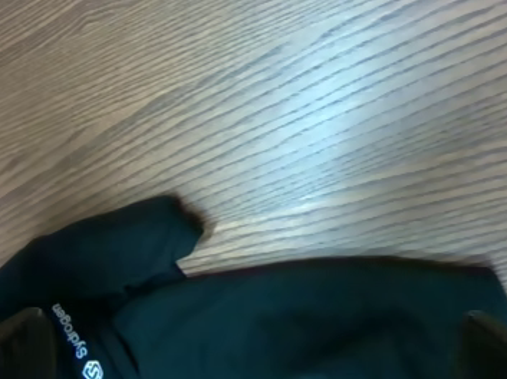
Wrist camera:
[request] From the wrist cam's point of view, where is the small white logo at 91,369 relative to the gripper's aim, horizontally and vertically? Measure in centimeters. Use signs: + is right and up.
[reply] [-14.0, -25.6]
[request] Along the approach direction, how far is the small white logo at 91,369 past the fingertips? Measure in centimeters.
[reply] 21.8
